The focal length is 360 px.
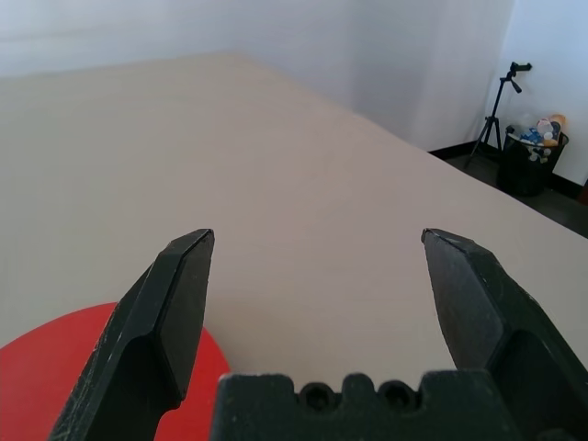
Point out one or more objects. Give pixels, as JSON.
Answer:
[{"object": "tripod", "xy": [497, 100]}]

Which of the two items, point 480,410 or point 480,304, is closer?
point 480,410

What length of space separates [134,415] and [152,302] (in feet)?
0.074

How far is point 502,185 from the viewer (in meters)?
1.809

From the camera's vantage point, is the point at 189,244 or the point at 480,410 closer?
the point at 480,410

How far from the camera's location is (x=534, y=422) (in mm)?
71

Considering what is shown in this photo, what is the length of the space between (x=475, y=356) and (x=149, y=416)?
75 millimetres

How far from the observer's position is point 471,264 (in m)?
0.091

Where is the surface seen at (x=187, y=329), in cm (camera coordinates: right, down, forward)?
(-2.6, 2.8, 9.3)

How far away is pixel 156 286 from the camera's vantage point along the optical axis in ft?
0.281

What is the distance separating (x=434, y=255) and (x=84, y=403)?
0.096 metres

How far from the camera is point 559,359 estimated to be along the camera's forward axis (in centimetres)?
6.7

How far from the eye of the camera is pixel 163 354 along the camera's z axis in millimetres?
78

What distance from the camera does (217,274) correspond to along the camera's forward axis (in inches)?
9.42

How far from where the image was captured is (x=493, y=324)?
0.078 metres

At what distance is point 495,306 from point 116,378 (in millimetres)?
79

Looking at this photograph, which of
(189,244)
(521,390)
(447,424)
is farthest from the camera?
(189,244)

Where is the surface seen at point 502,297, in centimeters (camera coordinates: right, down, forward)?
(4.8, 1.7, 8.1)
